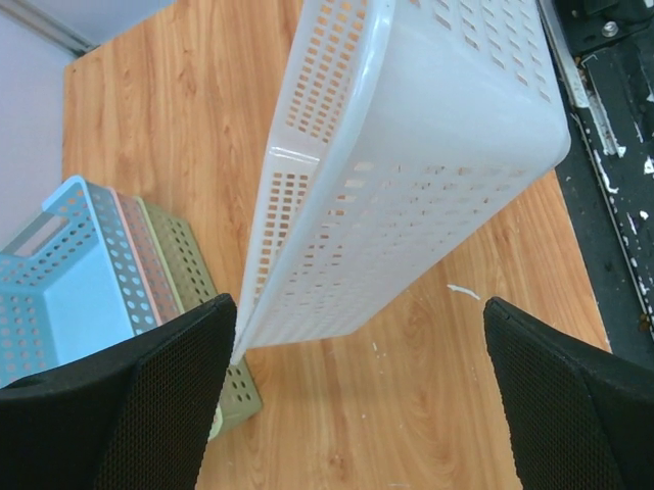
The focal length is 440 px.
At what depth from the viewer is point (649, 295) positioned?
0.348m

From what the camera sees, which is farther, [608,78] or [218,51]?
[218,51]

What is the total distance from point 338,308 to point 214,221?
0.336 metres

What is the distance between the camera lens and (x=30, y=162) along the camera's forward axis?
2.359ft

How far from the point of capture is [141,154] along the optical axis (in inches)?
26.64

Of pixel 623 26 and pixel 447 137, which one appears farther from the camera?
pixel 623 26

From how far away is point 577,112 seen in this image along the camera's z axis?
0.405 metres

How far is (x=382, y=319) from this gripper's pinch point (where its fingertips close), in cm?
31.2

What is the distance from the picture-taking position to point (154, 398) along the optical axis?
95 millimetres

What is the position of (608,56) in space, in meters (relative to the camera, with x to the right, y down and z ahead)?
(0.268, -0.180, 0.399)

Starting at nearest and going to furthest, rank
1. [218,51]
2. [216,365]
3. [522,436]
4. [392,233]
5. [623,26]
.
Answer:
[522,436] < [216,365] < [392,233] < [623,26] < [218,51]

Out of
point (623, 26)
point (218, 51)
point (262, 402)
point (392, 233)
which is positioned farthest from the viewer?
point (218, 51)

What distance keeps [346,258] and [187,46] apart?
1.953 feet

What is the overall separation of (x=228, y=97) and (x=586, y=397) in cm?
61.4

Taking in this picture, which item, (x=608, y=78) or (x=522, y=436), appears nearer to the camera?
(x=522, y=436)

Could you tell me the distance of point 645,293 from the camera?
350 millimetres

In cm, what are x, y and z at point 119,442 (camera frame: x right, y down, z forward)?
(-3.7, 3.6, 8.1)

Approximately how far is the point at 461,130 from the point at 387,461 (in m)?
0.371

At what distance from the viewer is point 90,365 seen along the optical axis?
9.0 cm

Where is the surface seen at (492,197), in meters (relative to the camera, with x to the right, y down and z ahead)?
(0.074, -0.021, 0.193)

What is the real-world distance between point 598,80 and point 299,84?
0.283 metres

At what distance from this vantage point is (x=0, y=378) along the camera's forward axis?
0.495 m

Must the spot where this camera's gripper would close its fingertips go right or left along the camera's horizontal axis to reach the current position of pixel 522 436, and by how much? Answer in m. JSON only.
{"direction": "right", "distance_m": 0.040}

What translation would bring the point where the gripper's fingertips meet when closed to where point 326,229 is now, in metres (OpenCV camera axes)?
(-0.011, -0.026, 0.030)

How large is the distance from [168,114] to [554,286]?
57.0 centimetres

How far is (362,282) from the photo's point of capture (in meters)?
0.257

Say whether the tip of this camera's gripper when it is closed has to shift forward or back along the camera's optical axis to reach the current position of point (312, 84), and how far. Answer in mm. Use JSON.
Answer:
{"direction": "forward", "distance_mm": 229}
